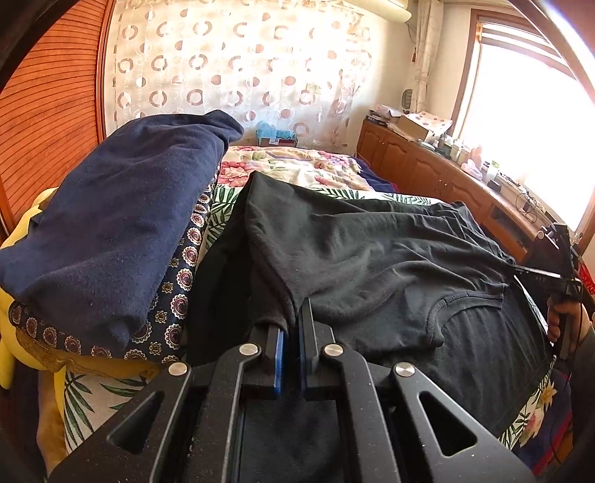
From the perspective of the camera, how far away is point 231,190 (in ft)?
1.053

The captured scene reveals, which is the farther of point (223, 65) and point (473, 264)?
point (223, 65)

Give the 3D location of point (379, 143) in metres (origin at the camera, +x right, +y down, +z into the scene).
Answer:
(0.783, -0.955, 1.800)

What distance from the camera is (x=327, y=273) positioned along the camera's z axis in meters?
0.200

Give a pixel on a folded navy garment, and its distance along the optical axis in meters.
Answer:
(123, 230), 0.107 meters

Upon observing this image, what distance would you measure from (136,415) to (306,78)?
83.27 inches

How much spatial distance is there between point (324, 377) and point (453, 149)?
6.598 ft

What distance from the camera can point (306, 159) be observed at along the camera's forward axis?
118.5 centimetres

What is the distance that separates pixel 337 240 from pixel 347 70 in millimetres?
2079

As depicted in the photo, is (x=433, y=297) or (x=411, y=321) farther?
(x=433, y=297)

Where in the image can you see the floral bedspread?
(298, 171)

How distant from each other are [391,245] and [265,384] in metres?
0.245

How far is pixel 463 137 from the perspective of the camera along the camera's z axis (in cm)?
137.7

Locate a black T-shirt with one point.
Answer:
(372,260)

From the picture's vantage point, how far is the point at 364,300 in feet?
0.629

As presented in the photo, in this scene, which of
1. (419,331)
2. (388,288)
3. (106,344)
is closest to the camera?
(106,344)

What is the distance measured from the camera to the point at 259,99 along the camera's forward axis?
1590 millimetres

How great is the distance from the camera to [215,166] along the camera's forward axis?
0.195m

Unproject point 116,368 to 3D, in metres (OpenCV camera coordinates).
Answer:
(-0.111, 0.075, 0.099)

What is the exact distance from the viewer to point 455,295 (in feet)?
0.726
